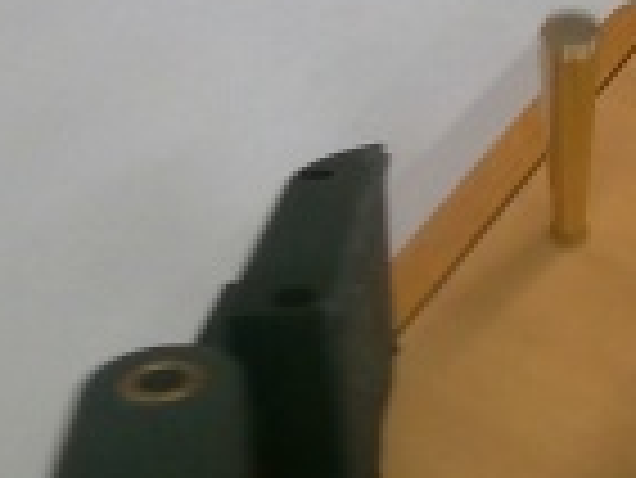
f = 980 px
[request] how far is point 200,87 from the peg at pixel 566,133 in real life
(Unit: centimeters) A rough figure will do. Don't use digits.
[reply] Seven centimetres.
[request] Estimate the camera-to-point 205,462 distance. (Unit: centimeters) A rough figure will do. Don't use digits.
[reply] Seven centimetres.
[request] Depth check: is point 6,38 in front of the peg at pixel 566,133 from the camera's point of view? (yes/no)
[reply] No.
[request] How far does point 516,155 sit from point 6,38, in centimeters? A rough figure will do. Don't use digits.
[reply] Nine centimetres.
